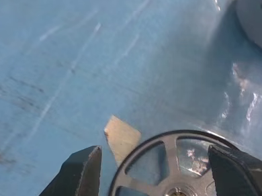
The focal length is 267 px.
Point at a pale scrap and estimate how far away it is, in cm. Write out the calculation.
Location: (121, 135)
Endpoints: (105, 127), (131, 151)
Apparent size = sqrt((131 - 105)**2 + (151 - 127)**2) = 35 px
Actual size ~ 2.5 cm
Depth = focal length * actual size / apparent size = 267 * 2.5 / 35 = 19.1 cm
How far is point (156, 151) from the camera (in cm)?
17.4
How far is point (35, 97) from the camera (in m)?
0.20
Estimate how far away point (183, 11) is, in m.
0.20
